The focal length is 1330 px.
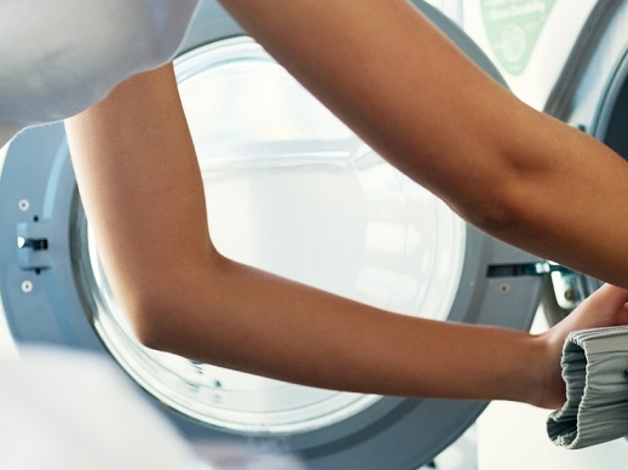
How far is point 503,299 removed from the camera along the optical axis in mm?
1142

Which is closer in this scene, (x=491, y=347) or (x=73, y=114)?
(x=73, y=114)

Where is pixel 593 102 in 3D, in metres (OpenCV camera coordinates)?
(0.26, -0.12, 1.24)

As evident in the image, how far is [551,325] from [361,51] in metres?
0.71

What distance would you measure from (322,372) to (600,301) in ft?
0.78

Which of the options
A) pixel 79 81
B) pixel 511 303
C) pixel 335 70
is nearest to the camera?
pixel 335 70

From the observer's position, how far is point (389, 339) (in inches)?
38.0

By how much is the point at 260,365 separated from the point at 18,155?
0.35 meters

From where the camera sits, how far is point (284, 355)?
966 millimetres

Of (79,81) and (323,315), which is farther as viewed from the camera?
(323,315)

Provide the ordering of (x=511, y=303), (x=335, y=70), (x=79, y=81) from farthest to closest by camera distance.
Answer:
(x=511, y=303)
(x=79, y=81)
(x=335, y=70)

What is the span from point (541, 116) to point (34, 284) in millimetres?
595

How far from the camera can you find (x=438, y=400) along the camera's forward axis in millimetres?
1109

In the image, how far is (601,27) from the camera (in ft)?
4.07

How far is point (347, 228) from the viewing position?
1282 mm

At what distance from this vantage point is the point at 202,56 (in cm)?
124

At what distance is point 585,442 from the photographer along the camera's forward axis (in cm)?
99

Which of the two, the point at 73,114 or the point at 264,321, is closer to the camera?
the point at 73,114

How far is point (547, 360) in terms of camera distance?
100 cm

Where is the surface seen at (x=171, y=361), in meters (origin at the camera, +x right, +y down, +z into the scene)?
(-0.13, 0.12, 1.24)

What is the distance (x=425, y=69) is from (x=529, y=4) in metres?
0.71

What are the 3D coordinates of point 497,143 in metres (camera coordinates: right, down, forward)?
(0.10, -0.05, 0.71)

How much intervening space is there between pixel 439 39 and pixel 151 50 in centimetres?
18
